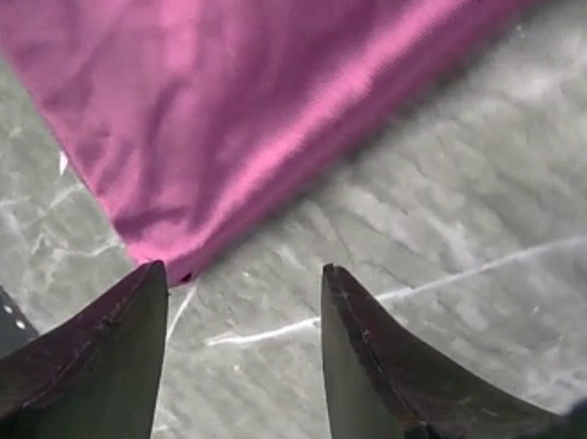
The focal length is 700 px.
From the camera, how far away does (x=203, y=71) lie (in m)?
0.22

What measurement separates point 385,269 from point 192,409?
0.428 ft

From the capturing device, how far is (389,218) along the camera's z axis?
207 mm

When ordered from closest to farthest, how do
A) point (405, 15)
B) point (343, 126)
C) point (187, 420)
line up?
point (405, 15)
point (343, 126)
point (187, 420)

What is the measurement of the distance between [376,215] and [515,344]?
5.3 centimetres

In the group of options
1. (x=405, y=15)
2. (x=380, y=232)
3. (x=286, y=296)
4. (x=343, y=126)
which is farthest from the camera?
(x=286, y=296)

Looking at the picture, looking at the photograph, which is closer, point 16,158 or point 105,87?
point 105,87

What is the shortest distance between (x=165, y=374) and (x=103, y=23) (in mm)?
150

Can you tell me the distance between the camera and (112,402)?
3.94 inches

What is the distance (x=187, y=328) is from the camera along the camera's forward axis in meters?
0.28

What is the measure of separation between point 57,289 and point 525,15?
251 millimetres

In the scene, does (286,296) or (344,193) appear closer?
(344,193)

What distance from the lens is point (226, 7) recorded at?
0.21 metres

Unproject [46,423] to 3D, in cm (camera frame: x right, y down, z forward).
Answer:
(-2.6, 2.1, 7.2)

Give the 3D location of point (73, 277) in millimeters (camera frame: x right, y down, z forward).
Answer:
(-102, 27, 319)

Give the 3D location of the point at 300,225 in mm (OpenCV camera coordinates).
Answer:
(2, 2, 228)

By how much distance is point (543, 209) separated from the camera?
0.588 ft

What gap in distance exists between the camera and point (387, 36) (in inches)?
6.82

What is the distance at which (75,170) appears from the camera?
275mm

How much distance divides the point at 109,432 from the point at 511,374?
13.7cm

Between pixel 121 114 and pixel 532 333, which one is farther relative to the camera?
pixel 121 114

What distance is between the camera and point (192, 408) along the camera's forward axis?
0.30 m

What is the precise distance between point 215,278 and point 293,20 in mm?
108
